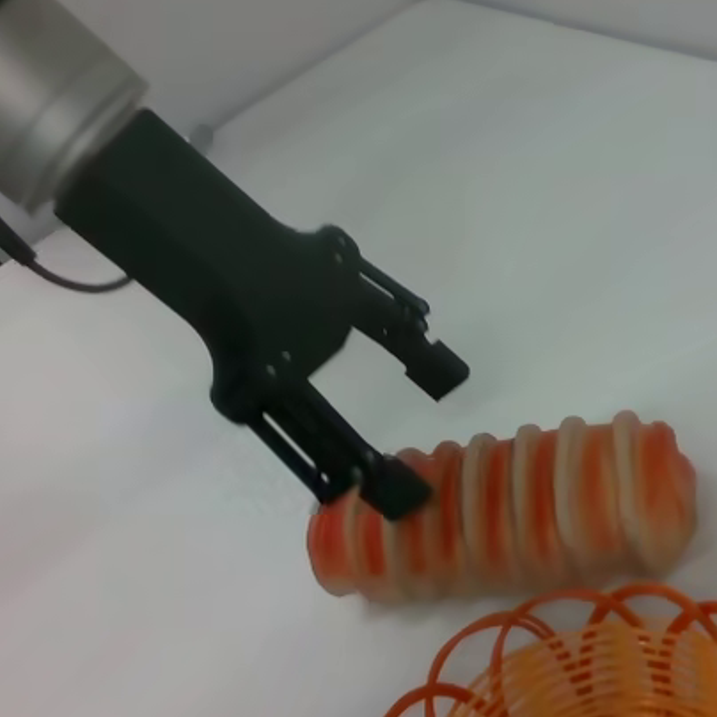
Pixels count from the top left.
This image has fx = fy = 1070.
What size is the bread along its longest edge (inches)?
5.4
What would you say the width of the bread is (inches)?
2.2
i need the depth for the bread
Use inches.
13.9
From where this photo was taken, how far away is the basket (inches)?
12.2
